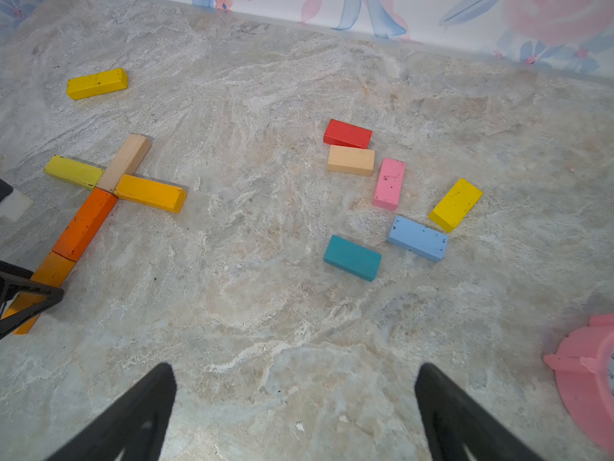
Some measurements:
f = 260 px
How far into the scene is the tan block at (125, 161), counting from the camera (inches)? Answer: I'd estimate 13.7 in.
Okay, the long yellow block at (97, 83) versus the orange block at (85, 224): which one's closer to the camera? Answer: The orange block is nearer the lens.
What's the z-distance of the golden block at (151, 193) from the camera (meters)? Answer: Its depth is about 0.329 m.
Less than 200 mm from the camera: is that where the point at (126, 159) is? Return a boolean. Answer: False
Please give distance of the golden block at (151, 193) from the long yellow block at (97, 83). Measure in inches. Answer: Straight line: 9.1 in.
